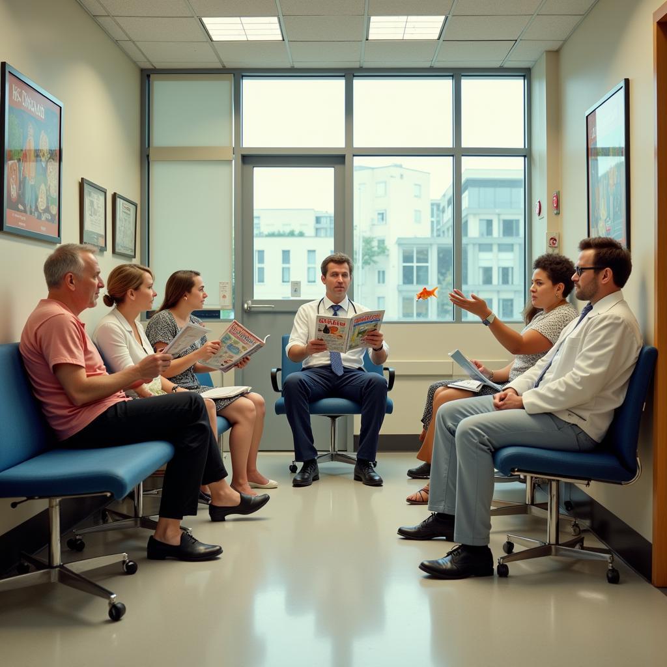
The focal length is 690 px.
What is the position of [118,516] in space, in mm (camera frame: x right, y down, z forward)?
(-1107, 939, 3547)

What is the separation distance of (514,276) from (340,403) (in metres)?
2.03

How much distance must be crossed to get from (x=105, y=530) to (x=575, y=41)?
4.06 metres

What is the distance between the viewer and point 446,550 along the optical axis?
307 cm

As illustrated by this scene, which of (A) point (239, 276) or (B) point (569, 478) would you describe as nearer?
(B) point (569, 478)

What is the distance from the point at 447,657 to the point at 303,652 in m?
0.44

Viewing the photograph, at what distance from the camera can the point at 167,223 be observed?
18.2 ft

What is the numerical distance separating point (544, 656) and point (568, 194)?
3.28 m

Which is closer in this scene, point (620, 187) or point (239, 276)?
point (620, 187)

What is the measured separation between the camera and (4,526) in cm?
289

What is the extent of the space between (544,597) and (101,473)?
65.3 inches

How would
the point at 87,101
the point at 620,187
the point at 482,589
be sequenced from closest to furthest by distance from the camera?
the point at 482,589 < the point at 620,187 < the point at 87,101

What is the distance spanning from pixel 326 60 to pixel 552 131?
177 centimetres

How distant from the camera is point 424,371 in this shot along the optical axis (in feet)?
17.6

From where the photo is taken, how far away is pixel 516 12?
4.35 meters

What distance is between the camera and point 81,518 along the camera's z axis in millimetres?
3559

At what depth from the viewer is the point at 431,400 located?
13.9 ft

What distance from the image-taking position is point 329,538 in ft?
10.7

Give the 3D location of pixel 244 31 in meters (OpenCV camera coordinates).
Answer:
(-0.61, -2.06, 4.70)

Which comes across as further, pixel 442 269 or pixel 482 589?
pixel 442 269

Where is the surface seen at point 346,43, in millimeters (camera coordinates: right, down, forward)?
(90, -2061, 4898)

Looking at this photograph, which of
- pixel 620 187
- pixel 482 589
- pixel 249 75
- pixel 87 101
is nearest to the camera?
pixel 482 589

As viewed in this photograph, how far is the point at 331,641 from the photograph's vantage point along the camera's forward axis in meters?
2.20
